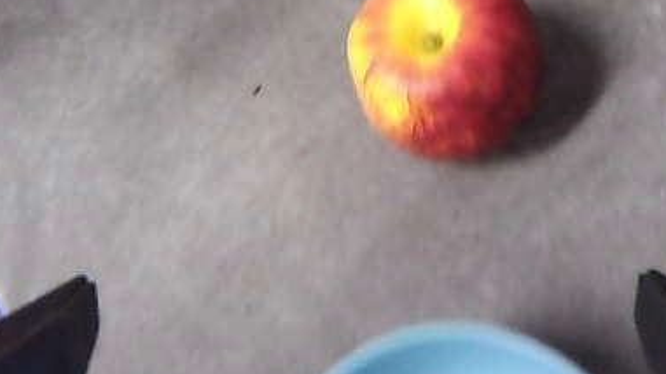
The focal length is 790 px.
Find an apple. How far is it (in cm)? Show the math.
Location: (444, 41)
Opposite edges: (358, 90), (535, 30)
Size in the image = sqrt((535 - 358)^2 + (90 - 30)^2) = 187 px
True size ≈ 6.7 cm
Distance from the camera = focal length * true size / size in the image = 790 * 6.7 / 187 = 28.3 cm
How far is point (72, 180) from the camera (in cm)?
38.5
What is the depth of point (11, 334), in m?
0.100
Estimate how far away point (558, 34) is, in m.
0.334
